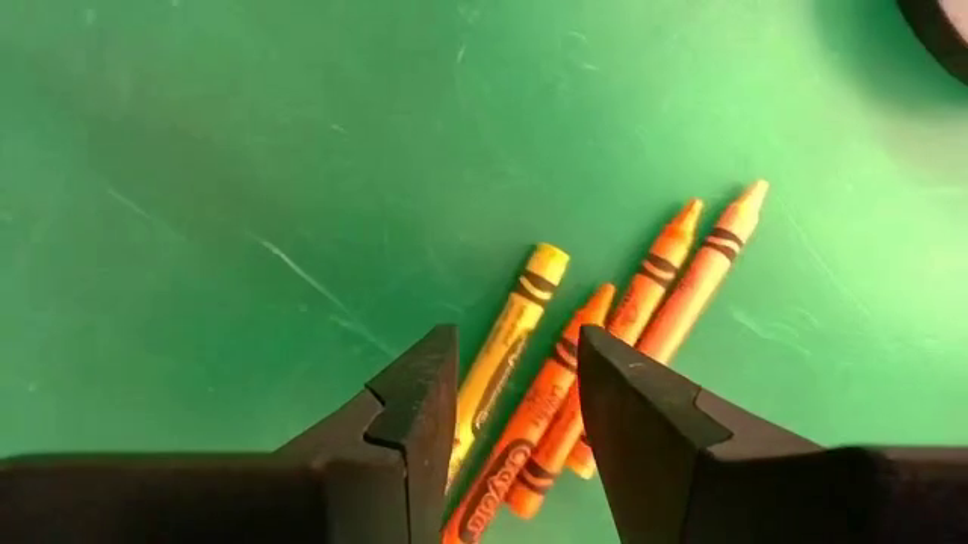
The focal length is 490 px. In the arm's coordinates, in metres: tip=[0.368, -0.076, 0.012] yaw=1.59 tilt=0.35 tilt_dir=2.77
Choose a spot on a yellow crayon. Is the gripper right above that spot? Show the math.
Yellow crayon: pixel (504, 351)
Going straight down, the gripper lands at: (517, 340)
Error right in the image ≈ -0.003 m
Error up in the image ≈ -0.002 m
Image right, in the arm's axes = (cos(yaw), sin(yaw)) = (cos(1.59), sin(1.59)) = (-0.019, 1.000)
Image up, in the arm's axes = (-sin(yaw), cos(yaw)) = (-1.000, -0.019)
Move = error right · image right + error up · image up = -0.003 · (-0.019, 1.000) + (-0.002) · (-1.000, -0.019) = (0.002, -0.003) m
Target = tip + move = (0.368, -0.076) + (0.002, -0.003) = (0.370, -0.079) m
Length of the move = √(0.002² + (-0.003)²) = 0.004 m
Lined up (within 0.02 m)? 0.004 < 0.02, so yes
